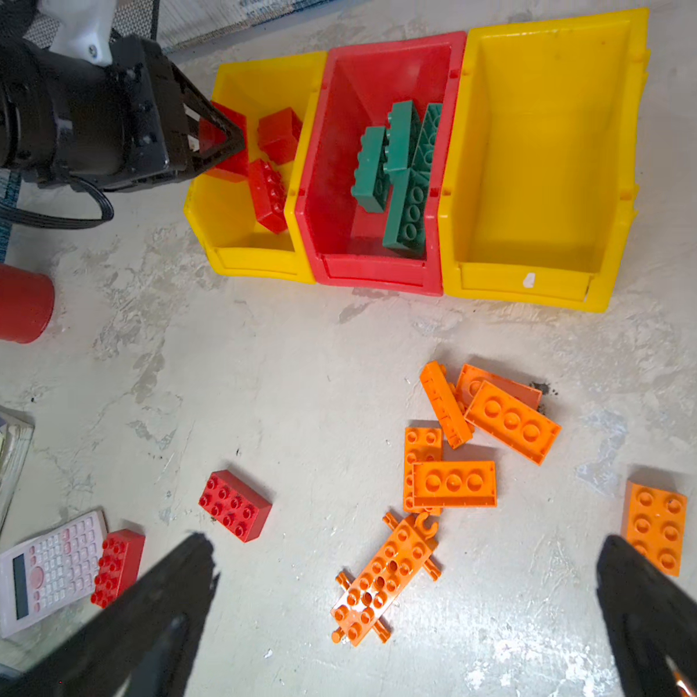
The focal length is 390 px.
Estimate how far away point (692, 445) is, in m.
0.273
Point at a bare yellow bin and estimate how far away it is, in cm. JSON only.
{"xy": [537, 214], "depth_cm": 33.0}
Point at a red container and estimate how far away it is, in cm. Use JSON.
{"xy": [374, 76], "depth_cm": 34.0}
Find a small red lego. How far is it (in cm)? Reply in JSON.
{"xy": [232, 502], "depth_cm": 36.0}
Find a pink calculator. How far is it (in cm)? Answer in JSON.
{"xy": [46, 572], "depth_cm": 42.9}
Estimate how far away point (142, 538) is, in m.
0.409
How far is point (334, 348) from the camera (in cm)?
37.6
